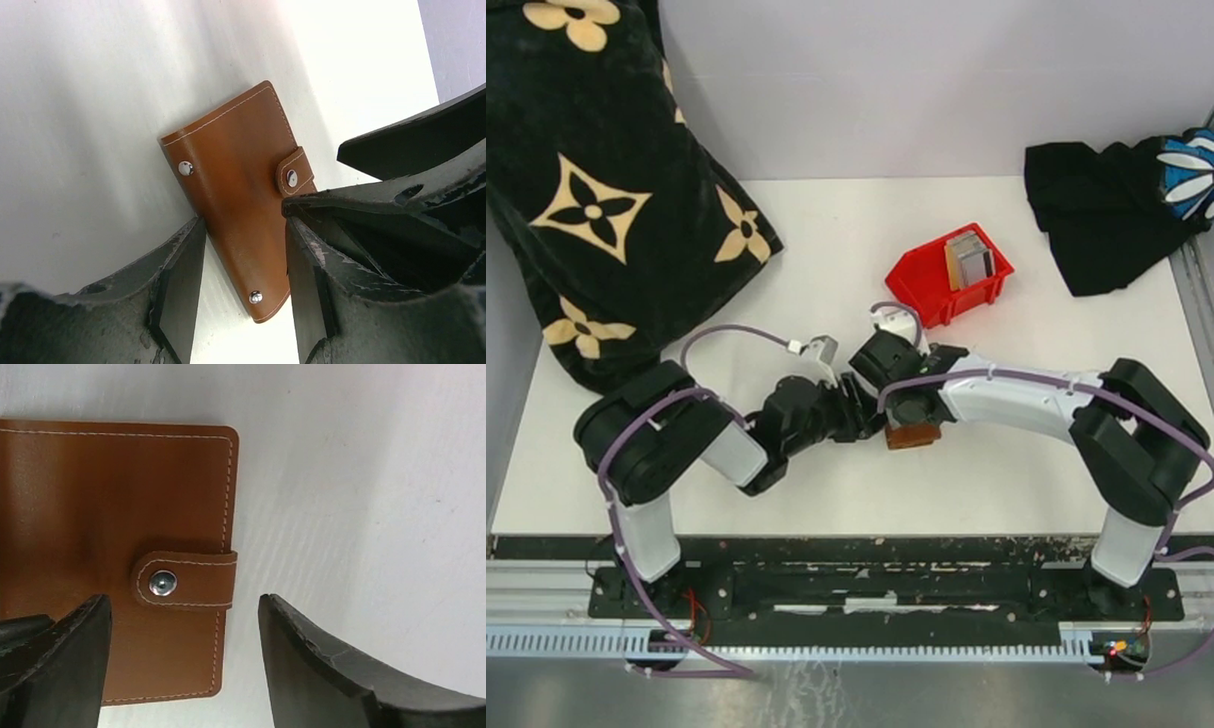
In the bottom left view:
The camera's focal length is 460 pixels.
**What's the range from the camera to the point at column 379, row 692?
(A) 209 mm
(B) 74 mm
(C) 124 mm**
B

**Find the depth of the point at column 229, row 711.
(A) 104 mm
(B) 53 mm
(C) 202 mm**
C

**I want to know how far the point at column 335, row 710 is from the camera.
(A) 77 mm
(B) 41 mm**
A

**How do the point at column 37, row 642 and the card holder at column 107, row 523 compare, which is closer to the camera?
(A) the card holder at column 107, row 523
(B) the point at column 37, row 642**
B

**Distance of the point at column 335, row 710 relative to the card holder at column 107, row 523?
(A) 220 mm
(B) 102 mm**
B

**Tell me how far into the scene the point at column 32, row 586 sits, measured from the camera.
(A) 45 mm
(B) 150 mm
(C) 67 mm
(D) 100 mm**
B

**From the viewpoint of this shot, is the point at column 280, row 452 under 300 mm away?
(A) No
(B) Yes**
B

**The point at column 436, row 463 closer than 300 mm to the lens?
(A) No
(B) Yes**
B

